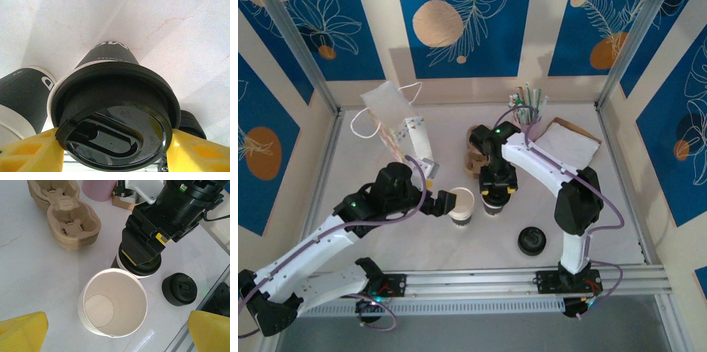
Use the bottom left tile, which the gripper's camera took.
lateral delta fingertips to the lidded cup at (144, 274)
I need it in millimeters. 51 mm to the right
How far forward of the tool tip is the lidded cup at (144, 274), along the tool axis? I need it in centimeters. approximately 16.2 cm
